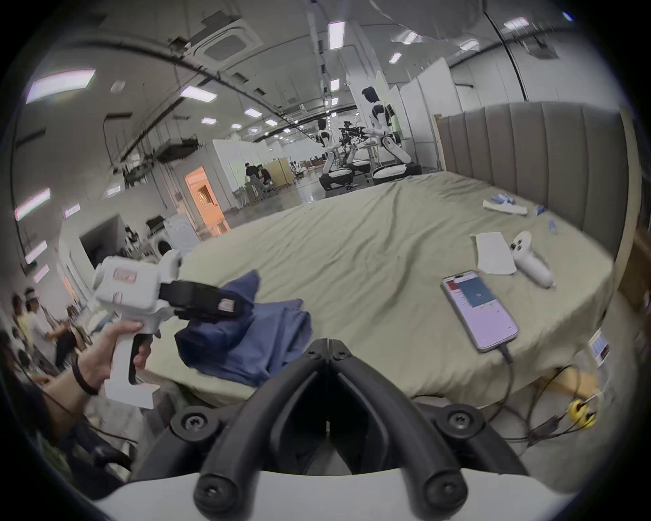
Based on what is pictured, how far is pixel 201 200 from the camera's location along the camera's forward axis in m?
6.70

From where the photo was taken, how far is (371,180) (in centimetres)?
379.5

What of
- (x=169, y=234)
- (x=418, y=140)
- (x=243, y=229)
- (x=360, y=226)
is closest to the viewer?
(x=360, y=226)

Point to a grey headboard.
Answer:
[529, 148]

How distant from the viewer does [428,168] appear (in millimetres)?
3229

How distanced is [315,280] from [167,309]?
304 millimetres

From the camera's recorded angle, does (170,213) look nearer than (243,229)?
No

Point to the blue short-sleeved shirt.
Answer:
(253, 338)

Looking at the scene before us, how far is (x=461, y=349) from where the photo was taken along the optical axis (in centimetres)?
19.2

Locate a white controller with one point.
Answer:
[532, 260]

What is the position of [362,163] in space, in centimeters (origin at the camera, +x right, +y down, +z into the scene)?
(98.9, -261.5, 472.2)

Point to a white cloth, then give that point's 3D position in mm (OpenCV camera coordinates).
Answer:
(493, 252), at (339, -16, 293)

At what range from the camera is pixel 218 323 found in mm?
236

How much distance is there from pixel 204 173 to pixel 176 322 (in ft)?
26.87

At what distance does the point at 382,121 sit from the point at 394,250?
2.45m

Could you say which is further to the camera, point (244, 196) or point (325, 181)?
point (244, 196)

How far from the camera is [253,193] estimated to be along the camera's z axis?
7.05 meters

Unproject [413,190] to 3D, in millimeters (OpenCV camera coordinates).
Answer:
(412, -329, 811)

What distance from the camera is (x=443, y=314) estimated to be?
24.9 centimetres

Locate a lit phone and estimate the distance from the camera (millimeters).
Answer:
(478, 309), 221 millimeters

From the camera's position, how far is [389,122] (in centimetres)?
205.5

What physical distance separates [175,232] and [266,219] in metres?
2.25
